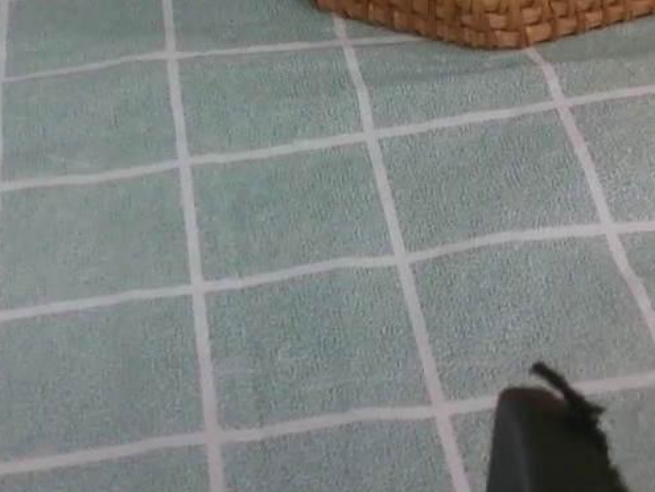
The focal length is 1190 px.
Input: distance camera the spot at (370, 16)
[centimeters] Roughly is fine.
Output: Maybe 33 cm.
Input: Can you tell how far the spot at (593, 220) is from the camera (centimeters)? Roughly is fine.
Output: It's about 28 cm away.
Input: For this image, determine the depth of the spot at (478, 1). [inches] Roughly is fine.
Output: About 12 in from the camera.
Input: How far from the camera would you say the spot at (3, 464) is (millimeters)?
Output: 242 mm from the camera.
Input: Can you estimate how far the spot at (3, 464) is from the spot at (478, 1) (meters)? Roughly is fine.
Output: Roughly 0.16 m.
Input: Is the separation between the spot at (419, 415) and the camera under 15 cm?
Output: No.
